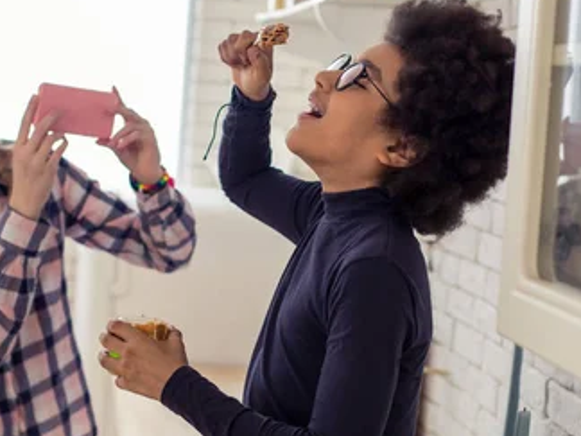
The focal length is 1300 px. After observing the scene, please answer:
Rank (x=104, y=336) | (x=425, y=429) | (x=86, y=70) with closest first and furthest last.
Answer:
(x=104, y=336) < (x=425, y=429) < (x=86, y=70)

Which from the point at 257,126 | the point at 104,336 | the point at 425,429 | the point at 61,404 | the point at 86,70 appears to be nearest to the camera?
the point at 104,336

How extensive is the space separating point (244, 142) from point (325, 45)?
163 centimetres

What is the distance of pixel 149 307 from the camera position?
385 centimetres

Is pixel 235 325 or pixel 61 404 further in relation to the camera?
pixel 235 325

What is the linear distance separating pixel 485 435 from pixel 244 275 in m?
1.22

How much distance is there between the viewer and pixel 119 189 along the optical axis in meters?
4.63

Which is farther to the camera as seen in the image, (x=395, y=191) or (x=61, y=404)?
(x=61, y=404)

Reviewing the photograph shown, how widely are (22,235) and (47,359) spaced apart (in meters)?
0.33

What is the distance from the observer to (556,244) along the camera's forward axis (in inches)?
57.9

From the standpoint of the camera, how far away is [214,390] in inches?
68.1

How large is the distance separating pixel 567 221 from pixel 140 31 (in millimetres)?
3450

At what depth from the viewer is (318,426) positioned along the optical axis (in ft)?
5.34

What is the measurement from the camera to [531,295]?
151 cm

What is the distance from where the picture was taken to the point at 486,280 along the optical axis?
113 inches

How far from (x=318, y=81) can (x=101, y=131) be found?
866mm

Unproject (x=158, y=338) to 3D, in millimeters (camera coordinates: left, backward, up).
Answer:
(183, -1793, -167)

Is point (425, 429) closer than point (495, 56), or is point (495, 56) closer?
point (495, 56)

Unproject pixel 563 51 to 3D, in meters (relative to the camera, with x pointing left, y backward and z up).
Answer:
(-0.32, -1.50, 0.19)

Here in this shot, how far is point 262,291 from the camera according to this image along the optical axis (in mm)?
3909

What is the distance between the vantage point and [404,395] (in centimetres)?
180

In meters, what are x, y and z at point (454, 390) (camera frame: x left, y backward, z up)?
(-0.40, -3.13, -0.42)

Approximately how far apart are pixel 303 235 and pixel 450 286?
115 cm
